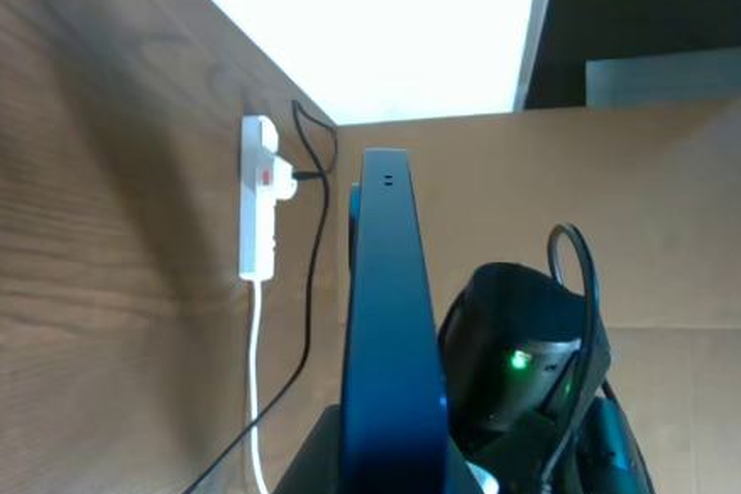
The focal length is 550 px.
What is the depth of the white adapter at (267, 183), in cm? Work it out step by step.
Actual span ≈ 20.4 cm
Endpoints: (266, 280), (269, 121)
Apparent span = √((269 - 266)² + (280 - 121)²) = 159 px
Depth = focal length × actual span / apparent span = 550 × 20.4 / 159 = 70.6 cm
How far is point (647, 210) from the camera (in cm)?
95.6
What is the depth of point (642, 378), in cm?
94.4
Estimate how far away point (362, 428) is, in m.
0.071
